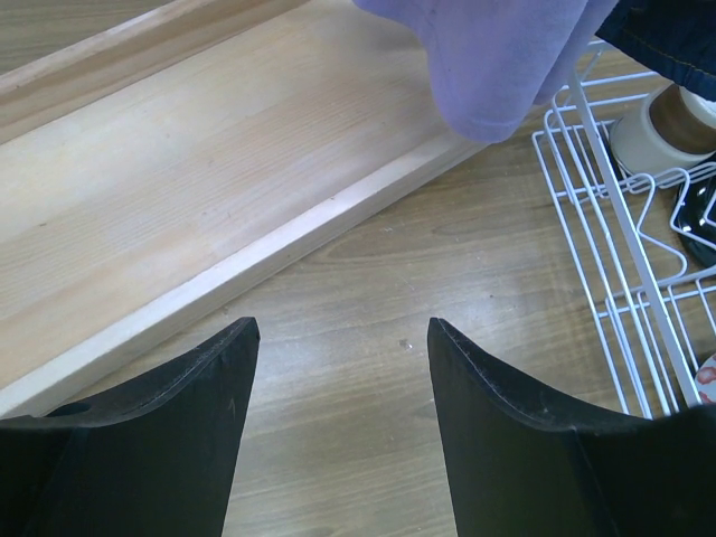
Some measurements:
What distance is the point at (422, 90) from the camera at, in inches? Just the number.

16.5

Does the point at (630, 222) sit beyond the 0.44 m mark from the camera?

No.

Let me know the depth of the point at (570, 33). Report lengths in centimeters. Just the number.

21.5

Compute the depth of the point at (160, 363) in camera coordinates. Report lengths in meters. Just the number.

0.346

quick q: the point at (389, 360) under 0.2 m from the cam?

No.

